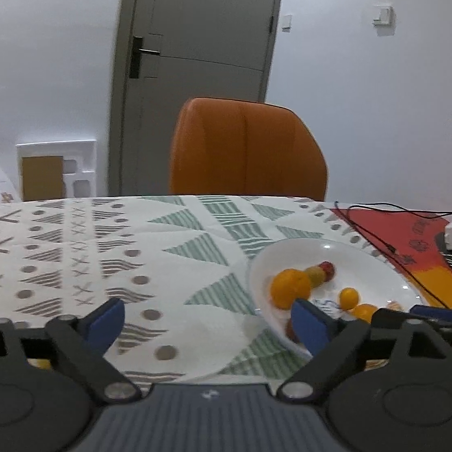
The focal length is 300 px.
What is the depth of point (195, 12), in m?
1.337
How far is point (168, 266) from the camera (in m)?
0.342
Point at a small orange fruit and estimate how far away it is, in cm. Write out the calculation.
Position in the image: (290, 284)
Opposite edges: (271, 298), (307, 277)
Apparent span = √((307 - 271)² + (298 - 277)²) = 42 px
Physical span ≈ 4.2 cm
Depth = focal length · physical span / apparent span = 300 · 4.2 / 42 = 30.0 cm
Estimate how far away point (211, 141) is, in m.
0.728
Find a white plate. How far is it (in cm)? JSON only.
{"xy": [378, 284], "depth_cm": 33.0}
